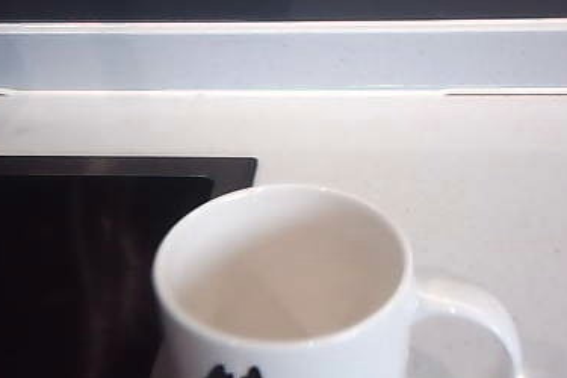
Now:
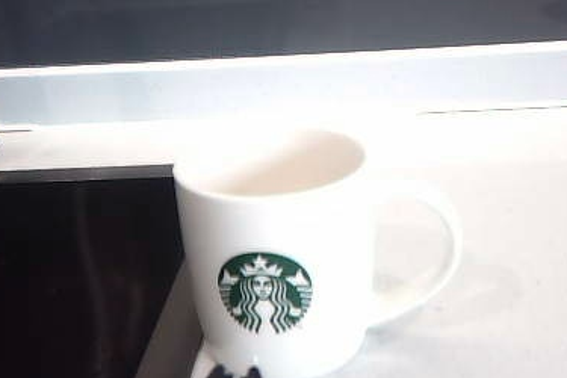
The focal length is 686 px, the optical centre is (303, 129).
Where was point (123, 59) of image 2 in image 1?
[109, 16]
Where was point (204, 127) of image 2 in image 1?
[202, 102]
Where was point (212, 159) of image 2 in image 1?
[206, 238]
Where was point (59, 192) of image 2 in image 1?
[33, 189]
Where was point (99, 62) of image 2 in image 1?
[81, 18]
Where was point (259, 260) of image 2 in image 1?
out of view
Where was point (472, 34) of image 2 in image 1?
[514, 2]
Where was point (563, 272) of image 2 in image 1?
out of view
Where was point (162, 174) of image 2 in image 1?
[151, 173]
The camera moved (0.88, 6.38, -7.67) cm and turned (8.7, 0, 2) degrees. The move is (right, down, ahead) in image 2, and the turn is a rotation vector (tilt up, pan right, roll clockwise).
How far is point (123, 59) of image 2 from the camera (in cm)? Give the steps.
In image 1: (109, 16)
Lens distortion: small
With the camera's turn undone = (109, 16) rotated by (-8.7, 0, -2) degrees = (109, 128)
Shift in y = 128 - 59 = 69 px
Pixels from centre = 128 - 129 = -1 px
Depth = (focal length · move down - pixels from centre · move ahead) / shift = (686 · 6.38 - (-1) · (-7.67)) / 69 = (4376.68 - 7.67) / 69 = 4369.01 / 69 = 63.3 cm
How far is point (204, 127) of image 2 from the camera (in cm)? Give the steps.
In image 1: (202, 102)
Lens distortion: small
With the camera's turn undone = (202, 102) rotated by (-8.7, 0, -2) degrees = (202, 210)
Shift in y = 210 - 127 = 83 px
Pixels from centre = 210 - 129 = 81 px
Depth = (focal length · move down - pixels from centre · move ahead) / shift = (686 · 6.38 - 81 · (-7.67)) / 83 = (4376.68 - (-621.27)) / 83 = 4997.95 / 83 = 60.2 cm
